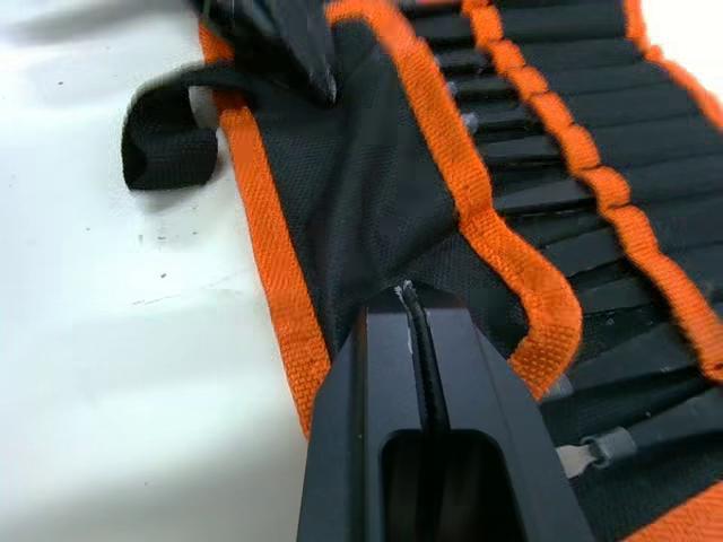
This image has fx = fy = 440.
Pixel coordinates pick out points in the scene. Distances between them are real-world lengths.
- Length of the straight line joining the spot at <42, 386> and the spot at <458, 474>? Tell me briefly.
- Roughly 3.6 inches.
- depth from camera for the spot at <627, 455>
Tell me briefly.
- That's 3.5 inches.
- Work out which of the spot at <628, 250> and the spot at <458, 474> is closer to the camera. Tell me briefly.
- The spot at <458, 474> is closer.
- Identify whichever of the spot at <170, 496> and the spot at <672, 128> lies farther from the camera. Tell me briefly.
- I think the spot at <672, 128>.
